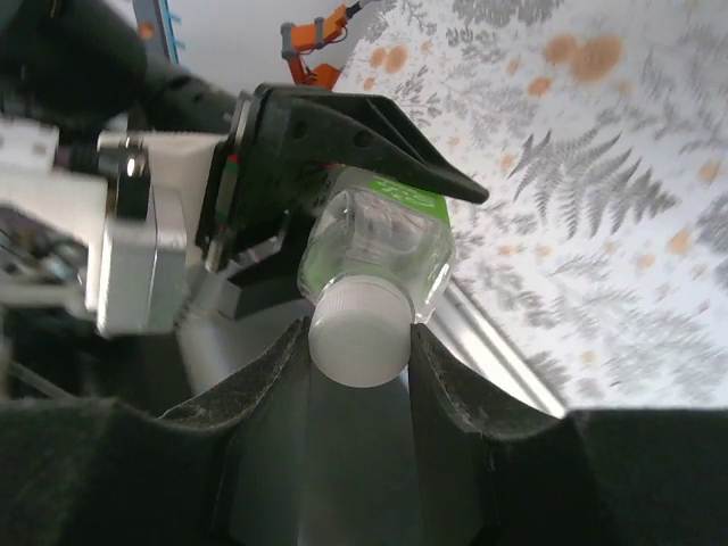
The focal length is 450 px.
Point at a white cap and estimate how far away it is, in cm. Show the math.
Position in the image: (357, 330)
Endpoints: (359, 275), (359, 387)
Size in the image = 387 - 275 = 112 px
Real size ≈ 3.5 cm
Distance from the camera = focal length · real size / size in the image = 450 · 3.5 / 112 = 14.1 cm
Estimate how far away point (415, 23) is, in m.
0.60
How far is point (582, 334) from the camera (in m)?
0.40
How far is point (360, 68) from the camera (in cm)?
67.8
